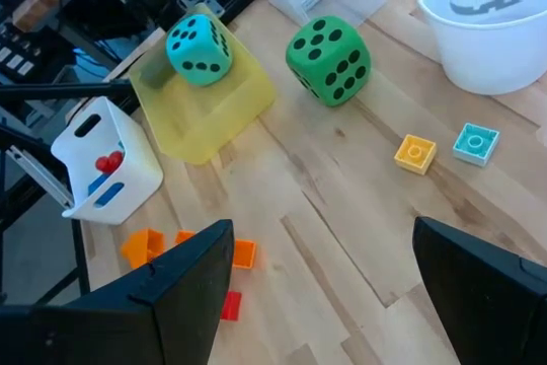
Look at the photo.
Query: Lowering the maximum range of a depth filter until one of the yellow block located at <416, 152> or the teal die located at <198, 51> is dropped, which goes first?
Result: the teal die
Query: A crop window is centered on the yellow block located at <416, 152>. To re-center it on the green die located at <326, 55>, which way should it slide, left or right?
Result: left
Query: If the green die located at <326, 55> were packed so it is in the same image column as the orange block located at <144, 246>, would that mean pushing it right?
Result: no
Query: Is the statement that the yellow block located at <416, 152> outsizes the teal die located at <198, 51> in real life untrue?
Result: yes
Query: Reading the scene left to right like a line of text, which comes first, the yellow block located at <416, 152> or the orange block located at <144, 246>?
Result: the orange block
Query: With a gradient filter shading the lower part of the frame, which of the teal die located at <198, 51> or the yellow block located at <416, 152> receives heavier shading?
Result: the yellow block
